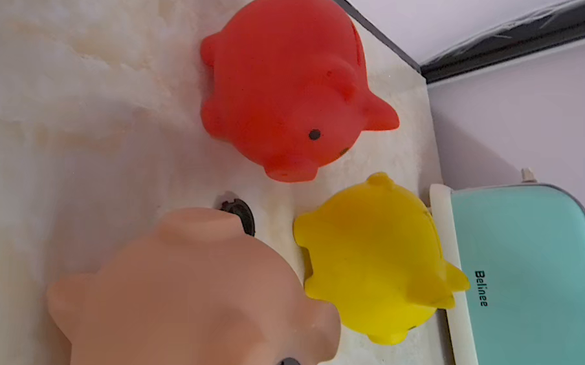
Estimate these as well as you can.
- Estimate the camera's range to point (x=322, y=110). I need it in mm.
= 256
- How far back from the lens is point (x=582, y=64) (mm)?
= 797
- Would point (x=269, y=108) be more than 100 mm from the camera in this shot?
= Yep.
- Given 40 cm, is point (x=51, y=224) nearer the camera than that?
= Yep.
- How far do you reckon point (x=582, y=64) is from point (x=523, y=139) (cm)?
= 14.4
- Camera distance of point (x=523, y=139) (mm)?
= 832
